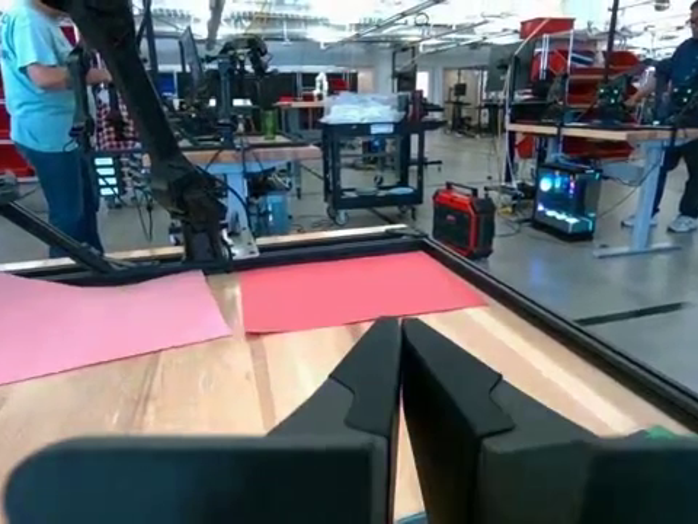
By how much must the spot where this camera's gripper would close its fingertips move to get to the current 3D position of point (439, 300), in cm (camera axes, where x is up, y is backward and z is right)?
(-3.1, -49.6, 10.4)

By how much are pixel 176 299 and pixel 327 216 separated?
9.180ft

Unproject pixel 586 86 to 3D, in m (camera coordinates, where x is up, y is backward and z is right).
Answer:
(1.367, -3.607, 1.857)

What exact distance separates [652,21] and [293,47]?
125.53 inches

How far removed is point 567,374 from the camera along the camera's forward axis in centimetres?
43.6

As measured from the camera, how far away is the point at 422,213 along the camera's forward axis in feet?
12.198

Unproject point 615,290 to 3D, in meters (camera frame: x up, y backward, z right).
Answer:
(-0.163, -2.667, 1.540)

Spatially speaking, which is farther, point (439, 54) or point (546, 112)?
point (439, 54)

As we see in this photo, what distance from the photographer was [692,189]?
351.7 centimetres

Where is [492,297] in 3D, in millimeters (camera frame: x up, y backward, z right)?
(-46, -608, 187)

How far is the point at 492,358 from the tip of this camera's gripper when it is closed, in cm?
39.2

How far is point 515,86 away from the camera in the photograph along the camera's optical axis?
3.848 meters

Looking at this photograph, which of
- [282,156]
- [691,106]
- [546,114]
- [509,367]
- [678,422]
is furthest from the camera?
[546,114]

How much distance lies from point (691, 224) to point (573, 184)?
3.451 feet

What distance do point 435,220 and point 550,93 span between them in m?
1.365

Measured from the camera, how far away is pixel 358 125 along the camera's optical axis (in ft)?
10.468

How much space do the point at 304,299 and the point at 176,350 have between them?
7.04 inches

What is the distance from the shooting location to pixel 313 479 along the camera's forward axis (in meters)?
0.034

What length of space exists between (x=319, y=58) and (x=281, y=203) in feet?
6.617

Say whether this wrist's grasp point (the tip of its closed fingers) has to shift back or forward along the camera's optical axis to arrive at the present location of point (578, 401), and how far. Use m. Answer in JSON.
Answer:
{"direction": "forward", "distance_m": 0.289}

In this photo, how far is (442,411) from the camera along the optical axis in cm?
7.1

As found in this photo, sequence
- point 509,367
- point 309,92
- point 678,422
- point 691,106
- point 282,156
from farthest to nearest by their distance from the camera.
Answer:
point 309,92 > point 691,106 > point 282,156 > point 509,367 > point 678,422

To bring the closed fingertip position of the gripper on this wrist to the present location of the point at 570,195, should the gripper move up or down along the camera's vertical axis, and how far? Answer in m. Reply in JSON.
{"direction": "up", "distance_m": 0.517}

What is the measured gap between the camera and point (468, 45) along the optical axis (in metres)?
4.501

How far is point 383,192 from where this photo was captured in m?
3.420

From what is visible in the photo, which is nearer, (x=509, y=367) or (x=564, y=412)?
(x=564, y=412)

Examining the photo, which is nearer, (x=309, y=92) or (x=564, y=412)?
(x=564, y=412)
